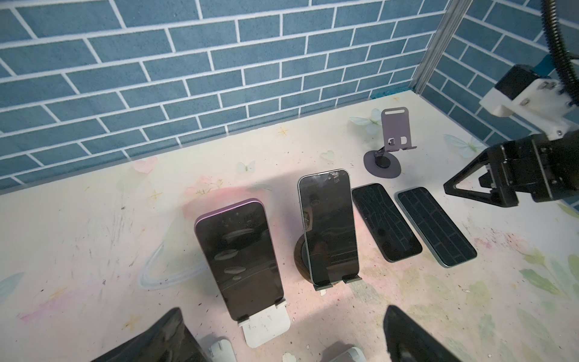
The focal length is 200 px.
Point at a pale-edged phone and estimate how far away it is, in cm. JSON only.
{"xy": [329, 228], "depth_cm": 27.4}
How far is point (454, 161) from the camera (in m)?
0.478
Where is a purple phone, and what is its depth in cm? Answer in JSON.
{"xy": [240, 260], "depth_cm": 22.1}
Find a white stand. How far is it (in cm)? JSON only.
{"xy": [269, 326], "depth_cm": 28.6}
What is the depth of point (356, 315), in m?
0.301
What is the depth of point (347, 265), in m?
0.284
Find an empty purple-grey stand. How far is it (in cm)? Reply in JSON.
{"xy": [393, 131], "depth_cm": 40.6}
